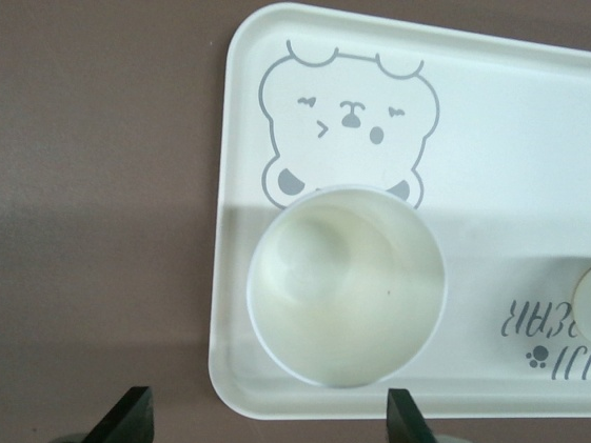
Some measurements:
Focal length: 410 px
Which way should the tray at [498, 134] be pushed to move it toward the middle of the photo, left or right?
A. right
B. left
B
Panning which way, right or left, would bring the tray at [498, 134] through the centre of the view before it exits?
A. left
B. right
B
